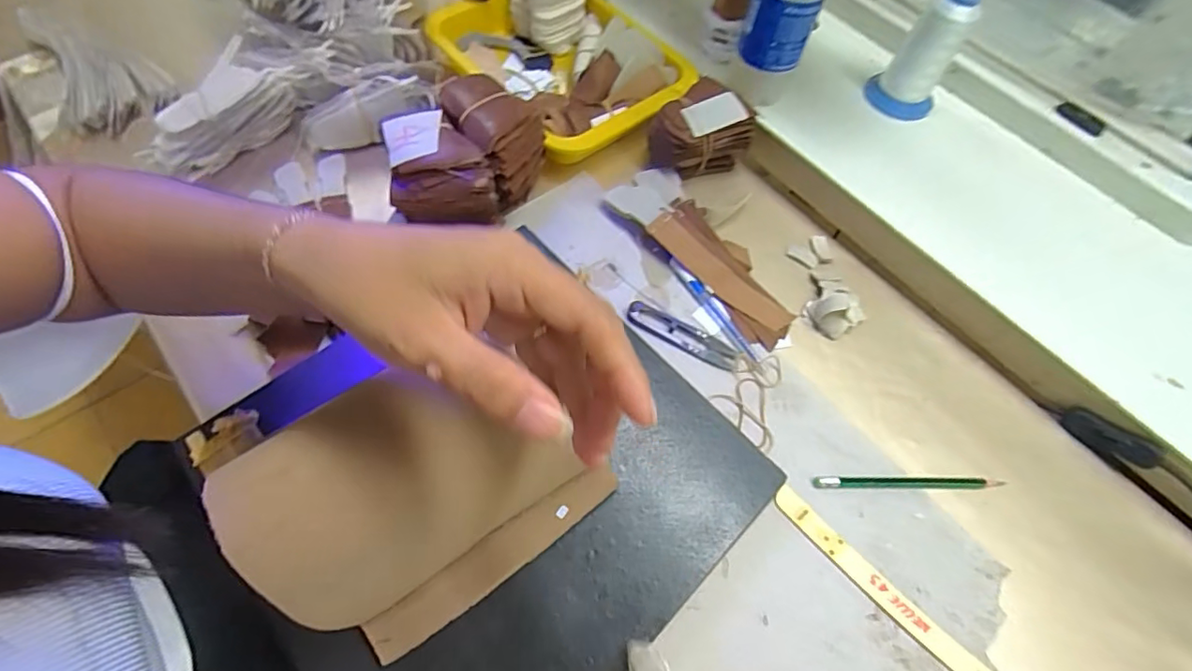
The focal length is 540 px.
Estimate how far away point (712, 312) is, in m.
0.462
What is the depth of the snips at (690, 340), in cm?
45.1
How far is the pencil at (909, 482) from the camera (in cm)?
40.5
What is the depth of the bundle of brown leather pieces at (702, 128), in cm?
52.7
